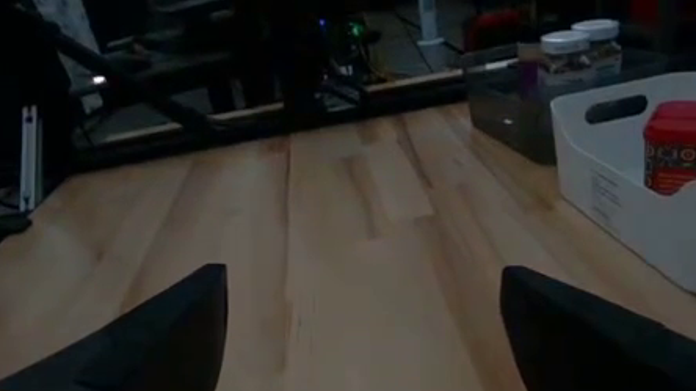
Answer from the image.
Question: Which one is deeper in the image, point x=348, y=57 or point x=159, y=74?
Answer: Point x=159, y=74

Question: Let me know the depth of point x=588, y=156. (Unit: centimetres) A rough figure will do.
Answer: About 39 centimeters

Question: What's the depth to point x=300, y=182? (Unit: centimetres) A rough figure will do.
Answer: About 58 centimeters

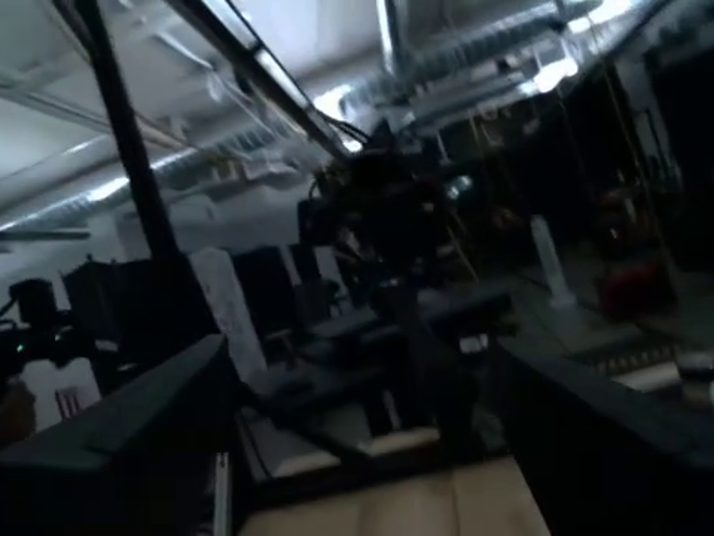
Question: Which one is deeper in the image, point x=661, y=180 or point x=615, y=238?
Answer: Point x=615, y=238

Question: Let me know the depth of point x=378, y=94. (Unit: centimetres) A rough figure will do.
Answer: About 491 centimeters

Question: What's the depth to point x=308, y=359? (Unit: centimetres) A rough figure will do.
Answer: About 150 centimeters

